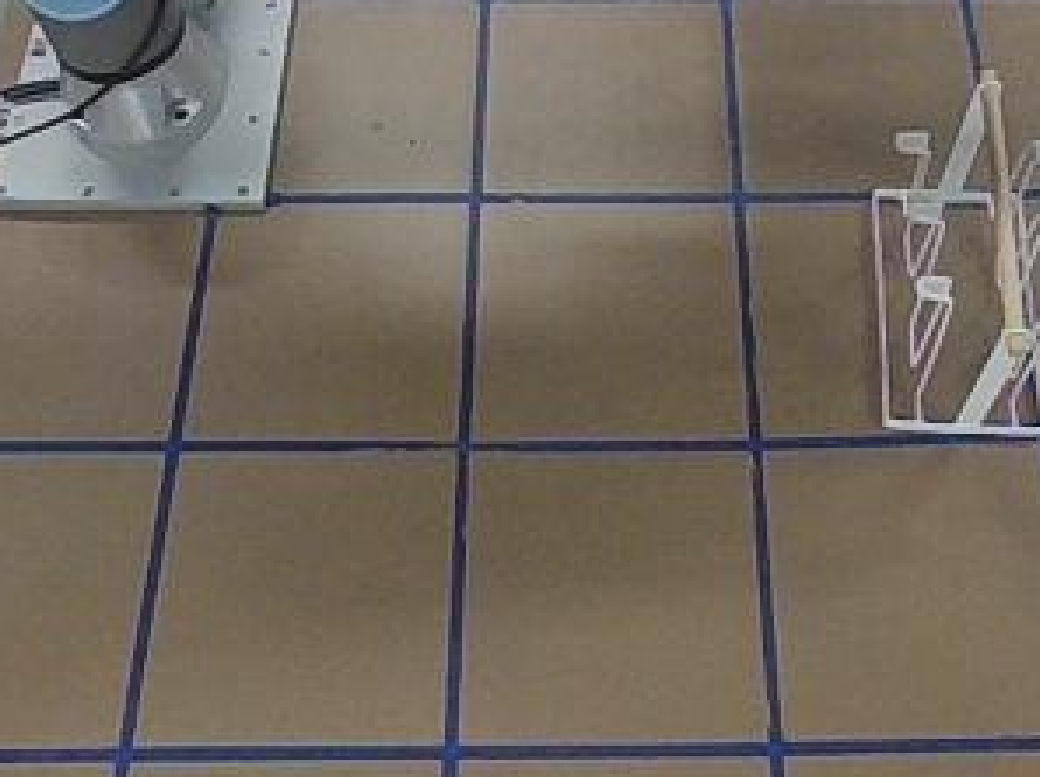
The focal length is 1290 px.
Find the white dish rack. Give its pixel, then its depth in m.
(971, 327), 1.107 m
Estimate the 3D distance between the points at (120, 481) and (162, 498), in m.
0.040
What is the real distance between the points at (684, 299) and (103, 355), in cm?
49.9
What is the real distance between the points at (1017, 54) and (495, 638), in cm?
74.1
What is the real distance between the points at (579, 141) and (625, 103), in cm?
6.0
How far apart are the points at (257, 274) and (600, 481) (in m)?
0.359
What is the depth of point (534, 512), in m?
1.035
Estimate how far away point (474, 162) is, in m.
1.202
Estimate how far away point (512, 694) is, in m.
0.962
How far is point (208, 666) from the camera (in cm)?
97.6
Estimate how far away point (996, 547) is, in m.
1.014
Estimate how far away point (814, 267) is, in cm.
114.4
